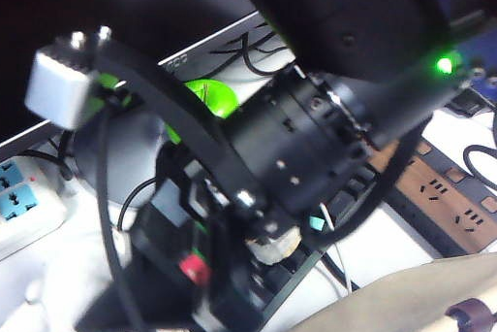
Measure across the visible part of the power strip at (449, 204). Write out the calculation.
True span: about 7.8 cm
Edges: (424, 236), (472, 177)
Span in pixels = sqrt((472 - 424)^2 + (236 - 177)^2) = 76 px
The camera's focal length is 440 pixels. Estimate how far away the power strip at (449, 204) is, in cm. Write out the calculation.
Distance from the camera = focal length * true span / span in pixels = 440 * 7.8 / 76 = 45.2 cm
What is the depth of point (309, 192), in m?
0.185
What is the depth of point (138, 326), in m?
0.180
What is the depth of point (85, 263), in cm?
21.5
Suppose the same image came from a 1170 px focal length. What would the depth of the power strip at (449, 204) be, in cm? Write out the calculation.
Distance from the camera = focal length * true span / span in pixels = 1170 * 7.8 / 76 = 120.1 cm
